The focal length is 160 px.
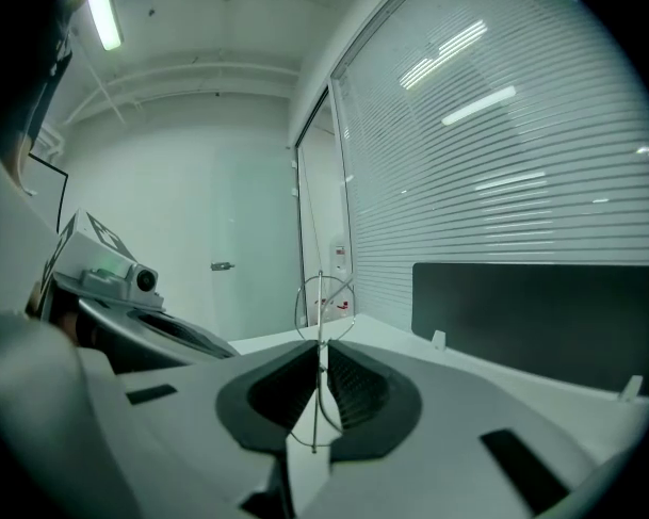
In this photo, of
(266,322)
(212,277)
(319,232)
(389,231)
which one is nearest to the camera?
(389,231)

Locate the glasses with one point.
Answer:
[322, 310]

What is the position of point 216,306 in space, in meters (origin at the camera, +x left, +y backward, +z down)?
(0.960, -1.236, 0.415)

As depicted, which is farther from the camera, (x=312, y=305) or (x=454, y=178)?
(x=312, y=305)

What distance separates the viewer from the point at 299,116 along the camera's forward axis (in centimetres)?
128.8

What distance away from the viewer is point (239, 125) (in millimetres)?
1363

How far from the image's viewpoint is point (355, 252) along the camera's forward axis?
0.754m

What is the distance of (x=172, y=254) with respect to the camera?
1.101 m

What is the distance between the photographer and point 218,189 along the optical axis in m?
1.283

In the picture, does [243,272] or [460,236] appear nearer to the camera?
[460,236]

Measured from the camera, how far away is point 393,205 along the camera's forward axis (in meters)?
0.536

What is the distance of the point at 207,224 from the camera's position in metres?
1.238

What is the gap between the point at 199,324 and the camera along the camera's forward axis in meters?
1.160

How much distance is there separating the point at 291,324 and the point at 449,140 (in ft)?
5.436

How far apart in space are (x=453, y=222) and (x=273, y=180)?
1.578 m

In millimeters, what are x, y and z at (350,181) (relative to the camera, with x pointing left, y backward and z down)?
(-128, -751, -387)

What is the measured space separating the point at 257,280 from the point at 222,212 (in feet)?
2.334

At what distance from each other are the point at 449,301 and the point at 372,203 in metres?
0.459
